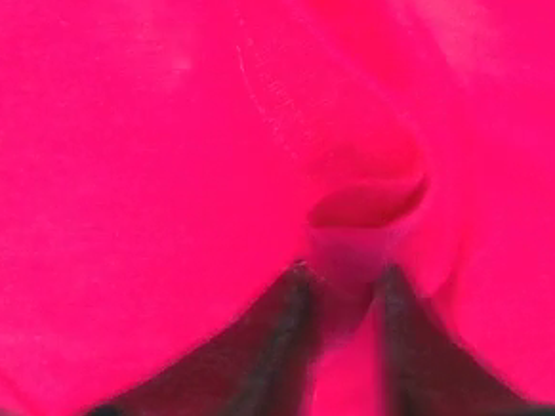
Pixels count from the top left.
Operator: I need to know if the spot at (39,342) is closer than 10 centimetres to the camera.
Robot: Nope
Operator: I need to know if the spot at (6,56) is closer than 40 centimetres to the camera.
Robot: Yep
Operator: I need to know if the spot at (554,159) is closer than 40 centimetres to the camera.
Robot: Yep
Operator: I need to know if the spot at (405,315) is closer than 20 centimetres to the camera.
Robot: Yep
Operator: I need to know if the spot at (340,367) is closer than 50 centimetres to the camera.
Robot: Yep
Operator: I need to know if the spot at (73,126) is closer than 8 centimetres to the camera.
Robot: Nope
